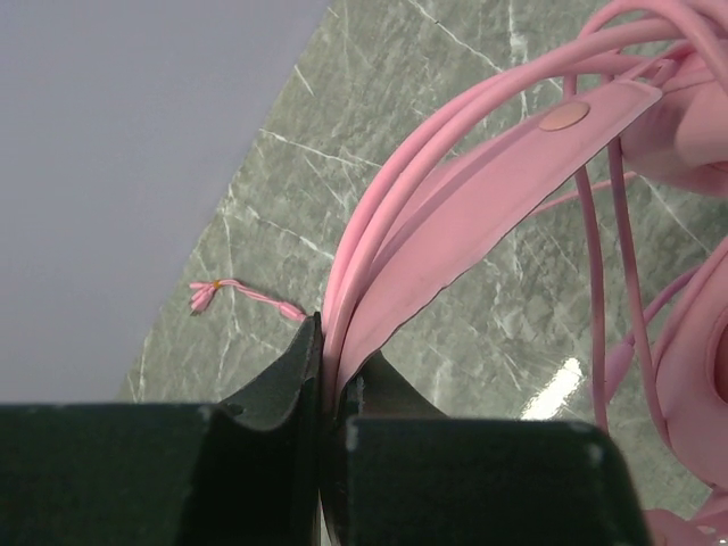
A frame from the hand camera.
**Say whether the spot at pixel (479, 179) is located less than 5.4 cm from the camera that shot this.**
No

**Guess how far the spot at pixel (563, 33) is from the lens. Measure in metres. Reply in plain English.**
The spot at pixel (563, 33) appears at a camera distance of 0.375 m.

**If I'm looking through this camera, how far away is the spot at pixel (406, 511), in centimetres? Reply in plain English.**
The spot at pixel (406, 511) has a depth from the camera of 3.1 cm.

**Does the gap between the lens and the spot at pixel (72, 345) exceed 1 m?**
No

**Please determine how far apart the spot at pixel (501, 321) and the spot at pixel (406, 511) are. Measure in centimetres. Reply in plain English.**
The real-world distance between the spot at pixel (501, 321) and the spot at pixel (406, 511) is approximately 35.2 cm.

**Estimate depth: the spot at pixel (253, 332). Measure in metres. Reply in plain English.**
The estimated depth of the spot at pixel (253, 332) from the camera is 0.531 m.

